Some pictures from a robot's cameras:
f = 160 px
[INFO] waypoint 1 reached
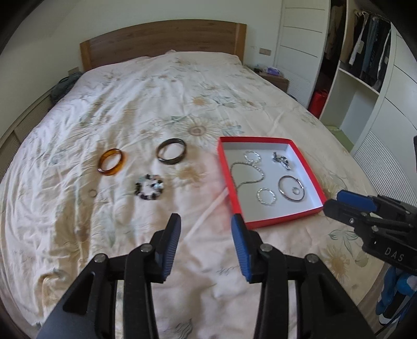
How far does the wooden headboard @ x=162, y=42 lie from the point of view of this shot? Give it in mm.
1197 millimetres
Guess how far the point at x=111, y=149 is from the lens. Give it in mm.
360 millimetres
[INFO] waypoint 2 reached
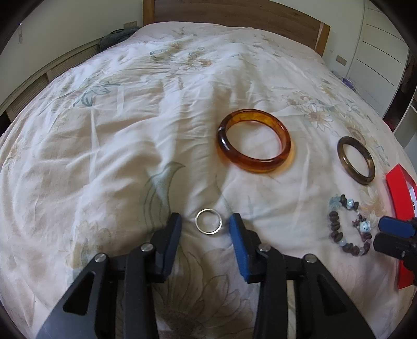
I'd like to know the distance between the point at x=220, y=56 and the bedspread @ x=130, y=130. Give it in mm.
345 millimetres
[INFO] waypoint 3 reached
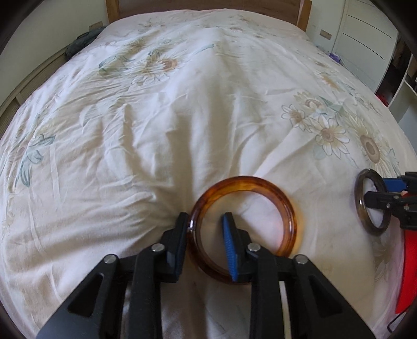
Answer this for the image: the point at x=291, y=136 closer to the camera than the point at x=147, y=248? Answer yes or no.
No
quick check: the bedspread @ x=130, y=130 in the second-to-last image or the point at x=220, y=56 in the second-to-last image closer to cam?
The bedspread @ x=130, y=130 in the second-to-last image
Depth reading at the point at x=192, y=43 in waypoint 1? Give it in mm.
1279 millimetres
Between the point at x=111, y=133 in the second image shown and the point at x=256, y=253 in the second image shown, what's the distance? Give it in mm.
158 millimetres
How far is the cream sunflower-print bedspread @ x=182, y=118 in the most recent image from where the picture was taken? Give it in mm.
111 millimetres
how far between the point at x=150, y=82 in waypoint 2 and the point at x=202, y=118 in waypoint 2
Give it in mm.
128 millimetres
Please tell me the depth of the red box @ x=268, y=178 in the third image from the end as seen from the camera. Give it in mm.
339 millimetres
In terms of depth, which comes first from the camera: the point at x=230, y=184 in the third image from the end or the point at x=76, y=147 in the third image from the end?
The point at x=230, y=184 in the third image from the end
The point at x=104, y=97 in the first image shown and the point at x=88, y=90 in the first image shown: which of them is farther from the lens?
The point at x=88, y=90 in the first image shown
